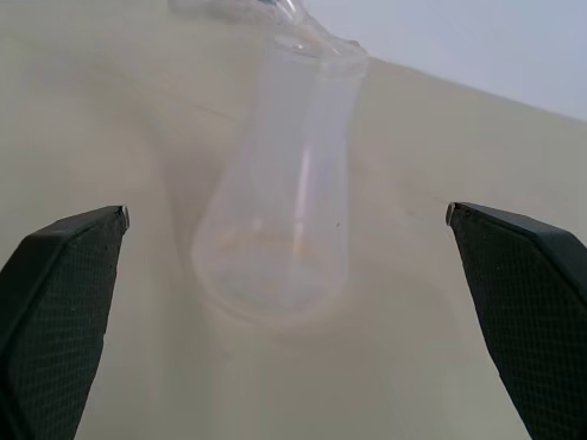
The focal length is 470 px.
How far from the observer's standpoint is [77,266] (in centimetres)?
7.4

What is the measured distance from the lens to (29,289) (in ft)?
0.20

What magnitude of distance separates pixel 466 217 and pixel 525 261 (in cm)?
2.3

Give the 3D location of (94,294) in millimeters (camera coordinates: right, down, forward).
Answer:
(-35, 13, 82)

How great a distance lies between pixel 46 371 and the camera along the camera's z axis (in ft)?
0.21

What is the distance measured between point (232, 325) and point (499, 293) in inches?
6.60

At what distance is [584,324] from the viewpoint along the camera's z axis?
2.54 inches

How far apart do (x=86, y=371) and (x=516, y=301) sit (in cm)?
7.2

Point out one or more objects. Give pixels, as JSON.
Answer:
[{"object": "bottle", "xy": [282, 198]}]

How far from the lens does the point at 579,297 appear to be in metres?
0.07

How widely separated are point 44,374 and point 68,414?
1.2 centimetres

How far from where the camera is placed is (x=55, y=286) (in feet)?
0.21

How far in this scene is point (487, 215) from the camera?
0.291 ft

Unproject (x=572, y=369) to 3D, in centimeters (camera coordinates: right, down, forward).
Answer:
(3.8, 2.0, 6.7)

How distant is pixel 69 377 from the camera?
7.1 cm
